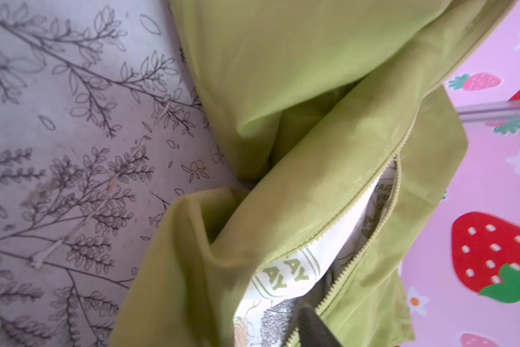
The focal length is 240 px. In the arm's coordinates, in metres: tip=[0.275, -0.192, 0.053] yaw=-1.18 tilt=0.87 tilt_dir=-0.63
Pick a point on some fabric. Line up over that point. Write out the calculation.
Fabric: at (276, 48)
Going straight down, the gripper lands at: (168, 284)
Error right in the image: about 0.019 m
Error up in the image: about 0.102 m
Image right, in the arm's axes = (cos(yaw), sin(yaw)) = (cos(-1.18), sin(-1.18)) = (0.381, -0.925)
Image up, in the arm's axes = (-sin(yaw), cos(yaw)) = (0.925, 0.381)
Move = error right * image right + error up * image up = 0.019 * (0.381, -0.925) + 0.102 * (0.925, 0.381) = (0.102, 0.021) m
Target = tip + move = (0.275, -0.192) + (0.102, 0.021) = (0.377, -0.171) m
Distance to move = sqrt(0.102^2 + 0.021^2) = 0.104 m
Lined up to begin with (within 0.02 m)? 0.104 >= 0.02, so no
